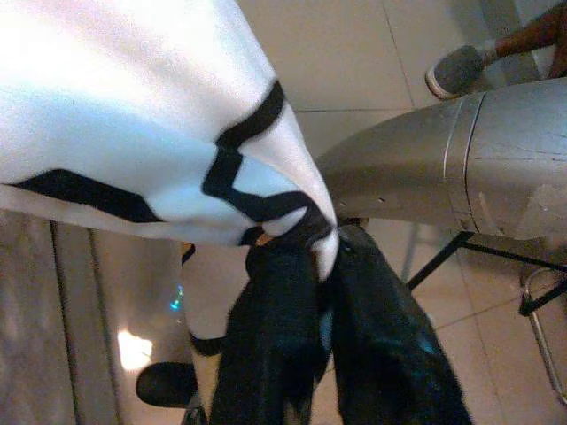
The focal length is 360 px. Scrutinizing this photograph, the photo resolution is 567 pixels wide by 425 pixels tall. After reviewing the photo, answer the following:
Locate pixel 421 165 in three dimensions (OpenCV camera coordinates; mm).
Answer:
(91, -33, 243)

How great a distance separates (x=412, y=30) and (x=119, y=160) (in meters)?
1.06

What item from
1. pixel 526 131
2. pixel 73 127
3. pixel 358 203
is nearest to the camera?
pixel 73 127

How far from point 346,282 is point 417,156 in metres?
0.20

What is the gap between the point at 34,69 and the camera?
0.06m

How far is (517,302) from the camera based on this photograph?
2.813 ft

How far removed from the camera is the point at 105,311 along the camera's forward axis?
0.59m

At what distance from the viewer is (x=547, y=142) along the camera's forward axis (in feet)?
0.62

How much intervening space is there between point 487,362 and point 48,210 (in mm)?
936

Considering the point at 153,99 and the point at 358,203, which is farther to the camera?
the point at 358,203

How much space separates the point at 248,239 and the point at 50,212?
40 mm

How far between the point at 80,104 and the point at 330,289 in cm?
5.9

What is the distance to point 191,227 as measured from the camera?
3.01 inches

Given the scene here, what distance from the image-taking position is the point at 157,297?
0.63 meters

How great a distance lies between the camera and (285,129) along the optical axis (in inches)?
3.01

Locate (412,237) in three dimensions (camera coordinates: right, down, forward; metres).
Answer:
(0.277, 0.052, 0.795)

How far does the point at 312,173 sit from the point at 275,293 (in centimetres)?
2.9

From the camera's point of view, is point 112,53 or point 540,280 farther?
point 540,280

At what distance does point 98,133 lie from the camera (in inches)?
2.52

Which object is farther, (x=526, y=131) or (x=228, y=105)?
(x=526, y=131)

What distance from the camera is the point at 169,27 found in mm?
64

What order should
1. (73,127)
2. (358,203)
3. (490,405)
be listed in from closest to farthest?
(73,127)
(358,203)
(490,405)

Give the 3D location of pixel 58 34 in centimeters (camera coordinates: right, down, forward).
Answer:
(-3.8, -3.0, 6.0)
